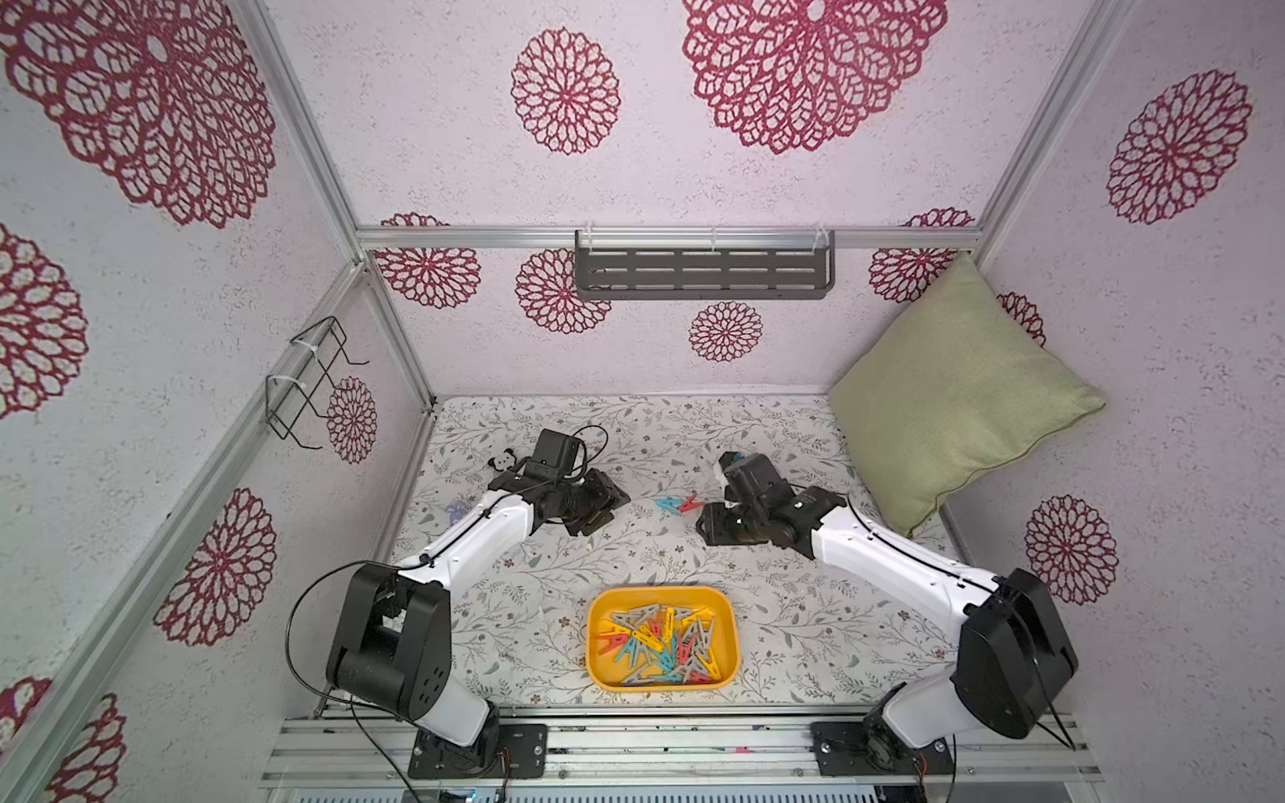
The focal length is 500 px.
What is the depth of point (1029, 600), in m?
0.444
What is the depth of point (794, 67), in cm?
76.3
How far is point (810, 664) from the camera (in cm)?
84.1
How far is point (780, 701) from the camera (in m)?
0.804
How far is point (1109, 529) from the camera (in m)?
0.730
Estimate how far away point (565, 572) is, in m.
0.950
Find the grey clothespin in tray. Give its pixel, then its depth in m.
(638, 679), 0.812 m
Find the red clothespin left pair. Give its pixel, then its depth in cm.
(614, 641), 84.7 cm
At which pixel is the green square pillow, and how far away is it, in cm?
(953, 395), 87.0 cm
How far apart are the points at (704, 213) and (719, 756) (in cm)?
92.9
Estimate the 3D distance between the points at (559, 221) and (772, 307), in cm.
49.1
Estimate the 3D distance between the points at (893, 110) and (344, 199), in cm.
94.7
